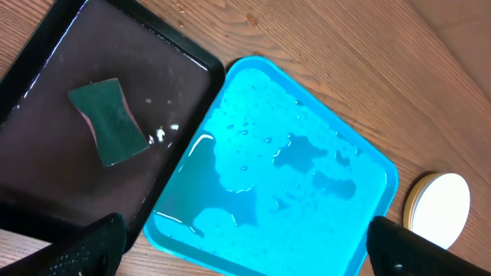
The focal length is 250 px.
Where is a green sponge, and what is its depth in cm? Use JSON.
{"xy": [97, 100], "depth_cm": 27.0}
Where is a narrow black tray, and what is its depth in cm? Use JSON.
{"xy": [48, 227], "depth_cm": 27.6}
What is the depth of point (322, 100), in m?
0.43
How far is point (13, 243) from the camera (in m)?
0.28
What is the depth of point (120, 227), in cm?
9.3
